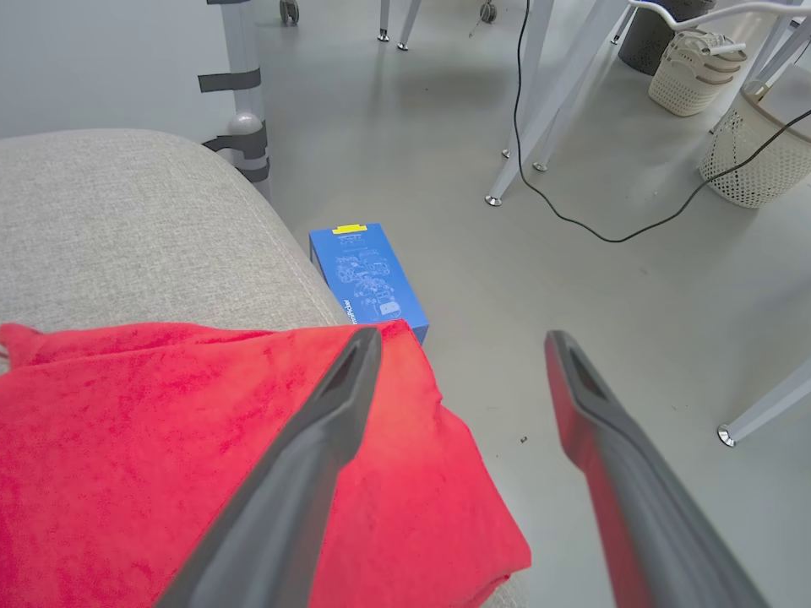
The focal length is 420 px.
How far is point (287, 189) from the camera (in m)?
1.097
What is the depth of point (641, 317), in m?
1.273
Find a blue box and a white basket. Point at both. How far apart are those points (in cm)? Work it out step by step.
Blue box: pixel (352, 256), depth ≈ 81.6 cm
White basket: pixel (683, 91), depth ≈ 219.1 cm
Difference across the image ≈ 178.4 cm
Depth difference = 219.1 - 81.6 = 137.5 cm
Straight-line distance = √(difference across the image² + depth difference²) = √(178.4² + 137.5²) = 225.2 cm
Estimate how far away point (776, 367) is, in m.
1.276
